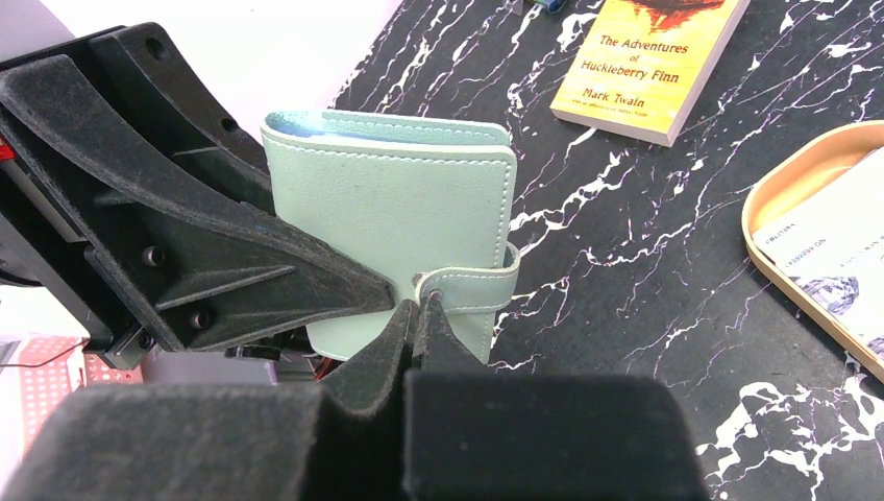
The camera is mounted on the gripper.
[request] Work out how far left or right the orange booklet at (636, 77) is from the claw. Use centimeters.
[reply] 16.4cm right
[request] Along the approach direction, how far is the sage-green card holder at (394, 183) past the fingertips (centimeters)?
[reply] Approx. 1.9cm
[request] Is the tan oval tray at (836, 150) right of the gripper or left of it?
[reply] Right
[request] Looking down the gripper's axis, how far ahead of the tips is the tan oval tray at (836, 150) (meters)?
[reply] Approx. 0.131m
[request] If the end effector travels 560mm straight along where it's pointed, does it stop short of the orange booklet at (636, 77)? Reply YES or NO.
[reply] NO
